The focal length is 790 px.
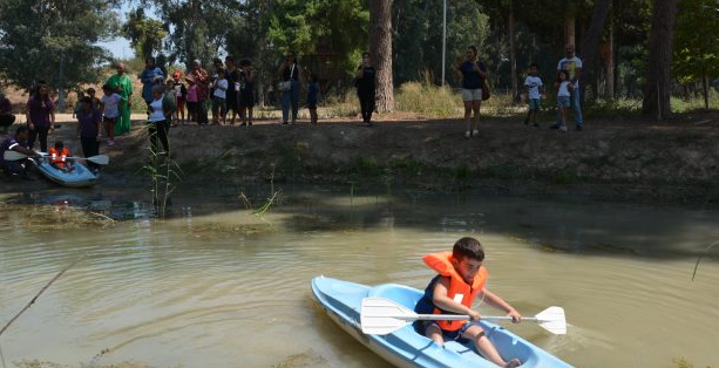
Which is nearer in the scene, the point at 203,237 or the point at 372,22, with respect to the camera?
the point at 203,237

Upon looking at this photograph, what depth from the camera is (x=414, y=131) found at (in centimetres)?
1723

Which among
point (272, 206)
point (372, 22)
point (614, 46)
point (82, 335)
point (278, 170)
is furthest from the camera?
point (614, 46)

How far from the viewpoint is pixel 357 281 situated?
28.3 ft

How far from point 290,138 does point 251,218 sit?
5300 millimetres

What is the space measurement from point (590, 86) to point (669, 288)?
105 ft

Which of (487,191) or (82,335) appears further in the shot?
(487,191)

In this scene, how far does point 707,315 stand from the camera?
23.7 feet

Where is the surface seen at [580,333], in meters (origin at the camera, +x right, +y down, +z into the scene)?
(1.90, 1.29, 6.85)

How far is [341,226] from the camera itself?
11.7m

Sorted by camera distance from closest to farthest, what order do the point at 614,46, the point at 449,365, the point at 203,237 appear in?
the point at 449,365
the point at 203,237
the point at 614,46

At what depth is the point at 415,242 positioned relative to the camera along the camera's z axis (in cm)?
1059

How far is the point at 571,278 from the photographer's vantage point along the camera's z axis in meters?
8.66

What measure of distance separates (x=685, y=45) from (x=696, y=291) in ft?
56.9

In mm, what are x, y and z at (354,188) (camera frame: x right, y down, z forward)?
(-93, 81, 15587)

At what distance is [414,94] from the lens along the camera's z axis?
23246mm

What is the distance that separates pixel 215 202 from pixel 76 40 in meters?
36.6

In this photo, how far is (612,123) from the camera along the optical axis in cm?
1798

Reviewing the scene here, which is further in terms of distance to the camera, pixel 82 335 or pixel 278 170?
pixel 278 170

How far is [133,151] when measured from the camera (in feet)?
58.3

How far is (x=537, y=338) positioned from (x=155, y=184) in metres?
10.1

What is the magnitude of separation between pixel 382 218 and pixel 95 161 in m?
7.02

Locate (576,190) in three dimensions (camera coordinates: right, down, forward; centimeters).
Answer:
(396, 12, 1445)
